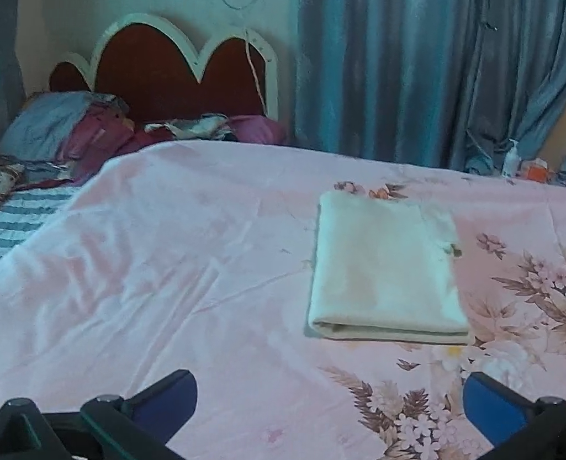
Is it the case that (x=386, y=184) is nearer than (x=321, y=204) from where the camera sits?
No

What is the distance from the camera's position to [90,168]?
5.370 ft

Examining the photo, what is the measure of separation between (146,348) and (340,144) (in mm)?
1573

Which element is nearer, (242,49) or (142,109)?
(242,49)

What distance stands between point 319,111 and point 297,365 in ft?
5.209

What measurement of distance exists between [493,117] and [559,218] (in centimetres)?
120.0

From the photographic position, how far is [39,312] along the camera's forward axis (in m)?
0.459

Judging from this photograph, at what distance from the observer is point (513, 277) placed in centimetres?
50.9

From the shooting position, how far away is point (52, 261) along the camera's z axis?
1.766 feet

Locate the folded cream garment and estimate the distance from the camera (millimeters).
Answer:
(386, 270), 490 millimeters

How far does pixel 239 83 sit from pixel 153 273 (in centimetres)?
153.1

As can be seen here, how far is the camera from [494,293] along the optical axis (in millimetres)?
484

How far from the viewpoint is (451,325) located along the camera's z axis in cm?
41.1

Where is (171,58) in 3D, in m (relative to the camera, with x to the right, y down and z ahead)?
(-0.567, -0.855, 1.873)

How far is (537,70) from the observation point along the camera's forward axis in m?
1.479

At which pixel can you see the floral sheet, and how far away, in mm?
(149,290), 504 mm

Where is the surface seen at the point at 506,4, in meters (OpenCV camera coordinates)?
(0.899, -0.999, 1.372)

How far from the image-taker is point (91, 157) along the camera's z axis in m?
1.656

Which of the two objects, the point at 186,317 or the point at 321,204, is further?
the point at 321,204
